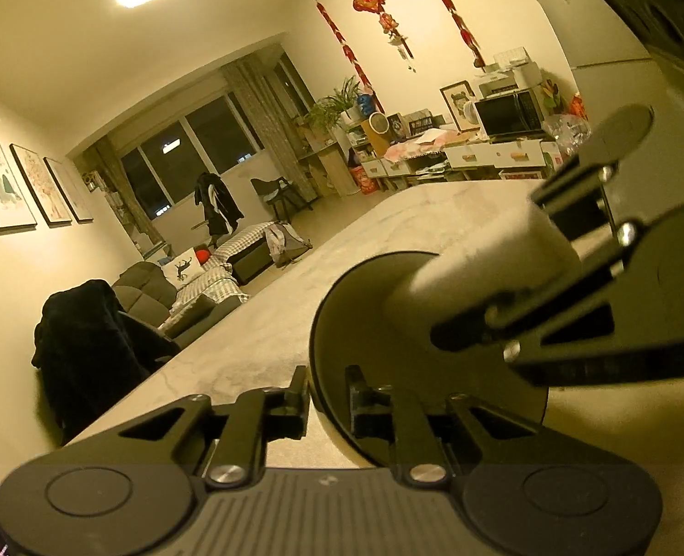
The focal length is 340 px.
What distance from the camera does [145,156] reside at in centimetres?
450.2

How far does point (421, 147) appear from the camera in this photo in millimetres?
2891

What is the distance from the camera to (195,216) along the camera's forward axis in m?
4.96

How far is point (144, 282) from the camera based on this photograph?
2.64 m

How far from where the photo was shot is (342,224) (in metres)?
3.68

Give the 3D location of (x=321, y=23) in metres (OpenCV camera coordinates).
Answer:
(-0.208, -3.037, 3.234)

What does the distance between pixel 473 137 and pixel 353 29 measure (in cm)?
187.9

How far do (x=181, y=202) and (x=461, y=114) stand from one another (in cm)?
418.2

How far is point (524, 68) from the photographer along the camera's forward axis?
5.189ft

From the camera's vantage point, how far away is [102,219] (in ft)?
10.49

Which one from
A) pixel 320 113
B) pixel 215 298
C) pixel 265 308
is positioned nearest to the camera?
pixel 265 308

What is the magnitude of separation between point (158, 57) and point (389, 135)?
2.98 metres

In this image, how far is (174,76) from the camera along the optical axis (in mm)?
3356

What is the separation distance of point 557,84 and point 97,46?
3.90 m

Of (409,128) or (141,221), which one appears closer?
(409,128)

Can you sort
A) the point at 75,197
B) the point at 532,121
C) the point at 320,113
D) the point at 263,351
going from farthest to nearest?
the point at 320,113, the point at 75,197, the point at 532,121, the point at 263,351

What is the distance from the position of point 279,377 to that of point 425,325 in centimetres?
19.8

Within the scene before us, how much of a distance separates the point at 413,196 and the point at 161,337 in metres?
0.89

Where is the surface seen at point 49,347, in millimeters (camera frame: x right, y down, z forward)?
(-967, 217, 808)

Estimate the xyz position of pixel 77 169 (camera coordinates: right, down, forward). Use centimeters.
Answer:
(-328.4, -142.5, 317.6)

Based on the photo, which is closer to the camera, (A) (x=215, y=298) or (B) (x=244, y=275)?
(A) (x=215, y=298)

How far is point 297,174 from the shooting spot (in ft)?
17.86

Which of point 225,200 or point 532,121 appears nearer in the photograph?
point 532,121
